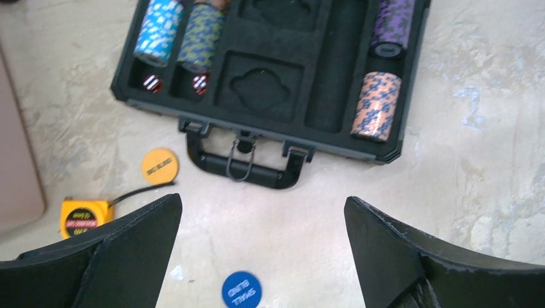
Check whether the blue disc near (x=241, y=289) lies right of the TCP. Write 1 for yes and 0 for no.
0
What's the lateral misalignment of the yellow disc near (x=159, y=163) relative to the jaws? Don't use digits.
fourteen centimetres left
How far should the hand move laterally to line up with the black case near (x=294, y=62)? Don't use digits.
three centimetres right
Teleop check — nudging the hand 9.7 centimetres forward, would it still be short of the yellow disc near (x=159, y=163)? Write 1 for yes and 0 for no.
1
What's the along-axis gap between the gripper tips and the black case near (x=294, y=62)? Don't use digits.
twenty centimetres
